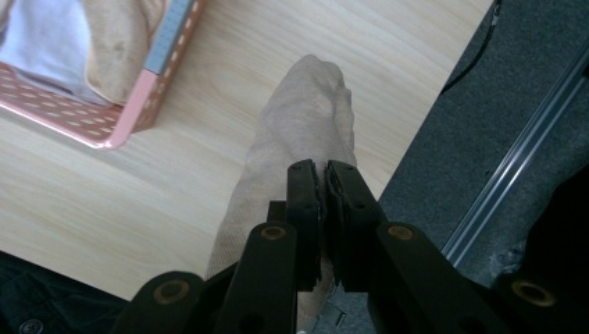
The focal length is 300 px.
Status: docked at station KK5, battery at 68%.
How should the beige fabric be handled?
Grip it gently and lift it slowly so it doesn't snag or slip.
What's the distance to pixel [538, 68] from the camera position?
95.2 cm
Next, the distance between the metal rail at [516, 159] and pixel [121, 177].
115.7 cm
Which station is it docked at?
Station KK5
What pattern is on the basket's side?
The basket's side has rows of small holes.
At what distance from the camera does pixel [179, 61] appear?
27.8 cm
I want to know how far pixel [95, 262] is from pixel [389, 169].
32.0 cm
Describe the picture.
A black gripper is over a beige piece of fabric on a pale wooden table, with a pink basket of folded cloth nearby and dark carpet below.
